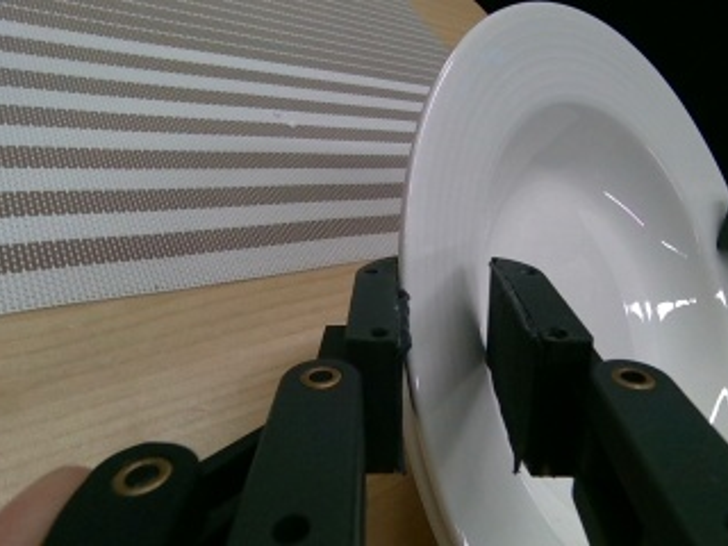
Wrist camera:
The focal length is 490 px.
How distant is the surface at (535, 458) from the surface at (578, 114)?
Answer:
131 mm
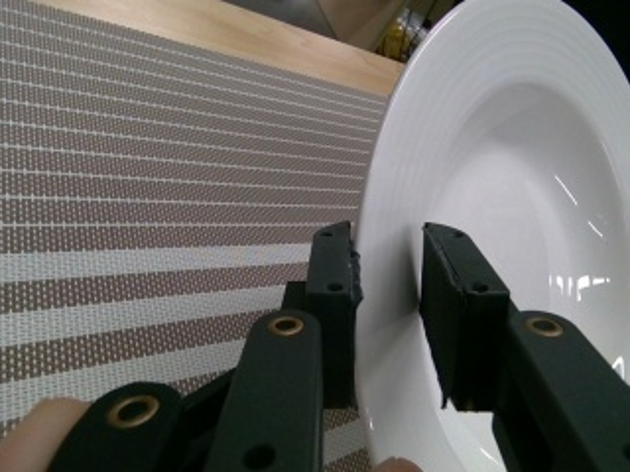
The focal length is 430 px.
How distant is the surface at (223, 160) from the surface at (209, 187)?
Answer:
23 mm
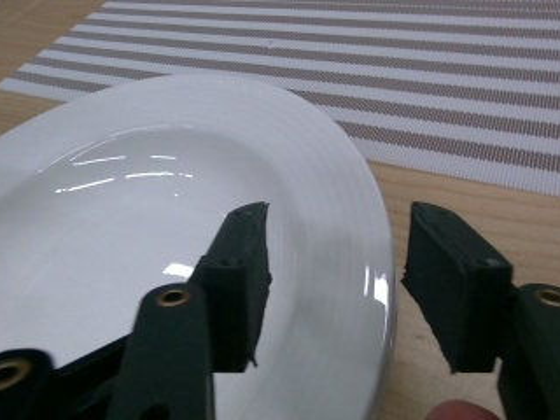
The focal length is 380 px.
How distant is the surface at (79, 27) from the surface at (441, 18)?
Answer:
352 mm
